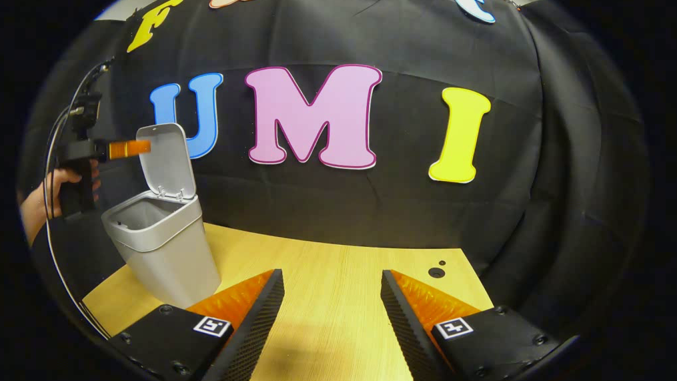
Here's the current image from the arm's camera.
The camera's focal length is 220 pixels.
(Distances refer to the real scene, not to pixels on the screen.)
The Euclidean distance from point (308, 111) to point (435, 334) measures 0.535 meters.
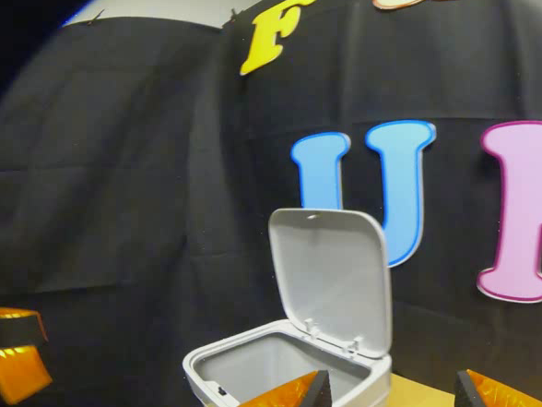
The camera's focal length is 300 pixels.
The Euclidean distance from point (327, 41) to point (290, 125) measures 0.242 meters.
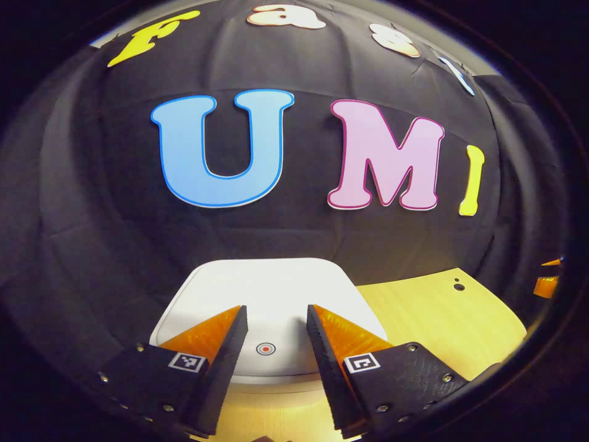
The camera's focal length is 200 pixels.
The Euclidean distance from point (344, 223) to point (408, 277) measures 0.430 meters.
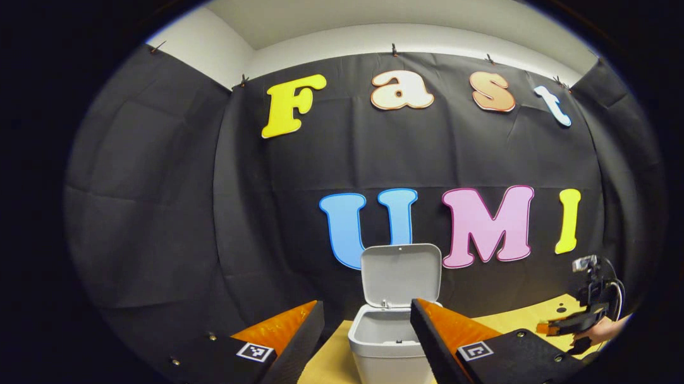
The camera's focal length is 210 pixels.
The Euclidean distance from point (341, 341) to point (478, 250) measures 0.672 meters.
